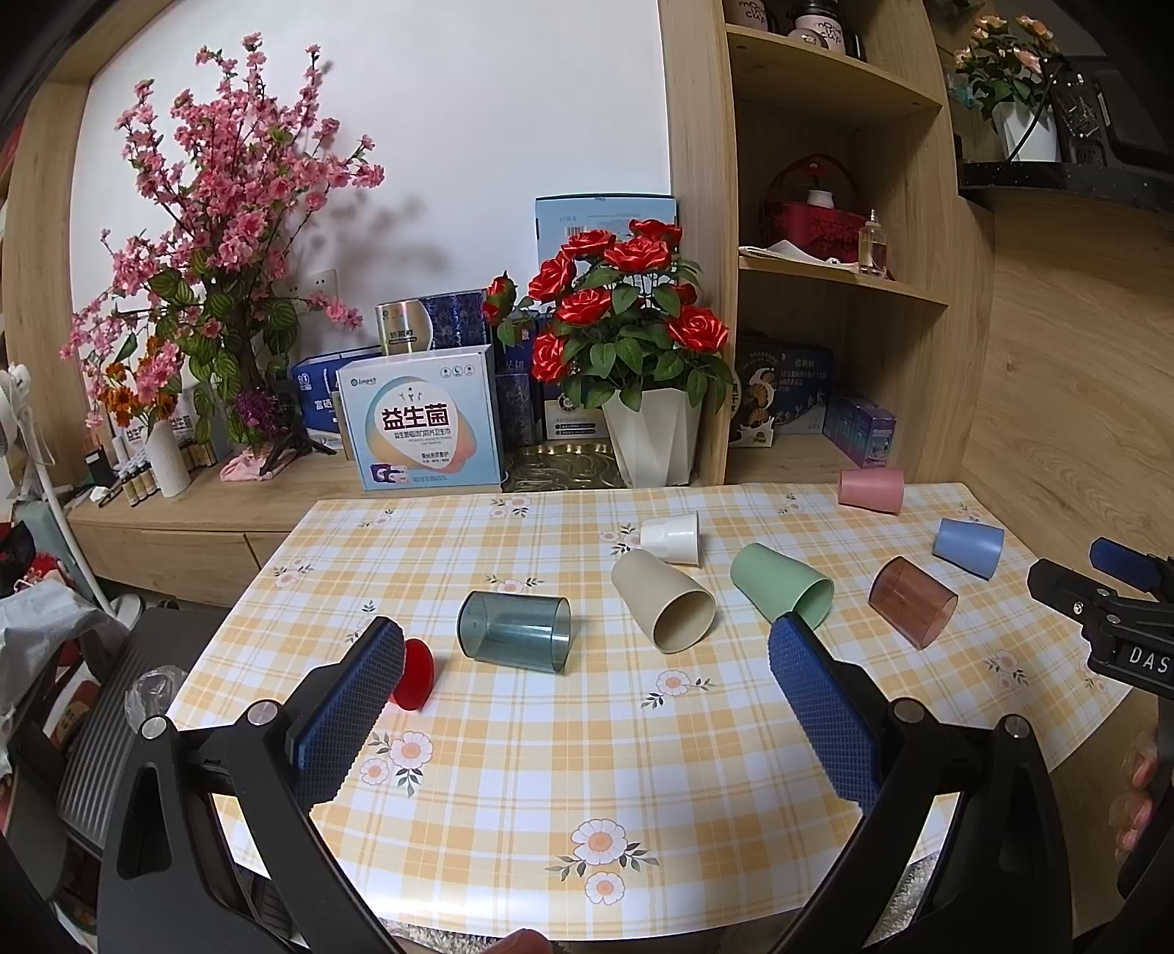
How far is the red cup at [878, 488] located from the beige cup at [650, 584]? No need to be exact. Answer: roughly 17in
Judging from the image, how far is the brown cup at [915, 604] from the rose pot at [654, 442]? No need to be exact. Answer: roughly 17in
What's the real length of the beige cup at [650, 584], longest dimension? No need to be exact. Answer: roughly 5in
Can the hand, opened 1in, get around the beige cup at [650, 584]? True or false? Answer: false
